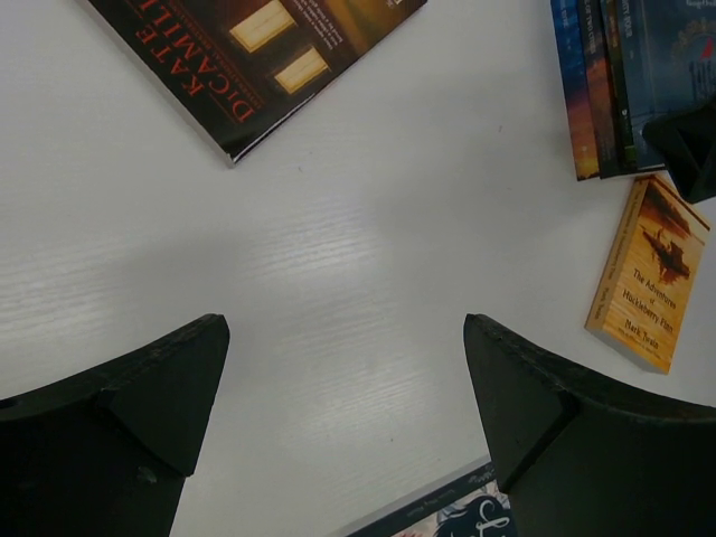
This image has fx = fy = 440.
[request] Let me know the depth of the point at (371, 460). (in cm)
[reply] Roughly 31.3 cm
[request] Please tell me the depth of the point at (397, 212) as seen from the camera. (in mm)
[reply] Roughly 325 mm
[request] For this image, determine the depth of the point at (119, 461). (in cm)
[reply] Roughly 8.4 cm
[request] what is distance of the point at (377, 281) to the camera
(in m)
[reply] Roughly 0.317 m
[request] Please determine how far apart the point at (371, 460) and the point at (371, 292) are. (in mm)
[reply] Roughly 120 mm
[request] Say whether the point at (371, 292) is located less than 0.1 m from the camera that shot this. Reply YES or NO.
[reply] NO
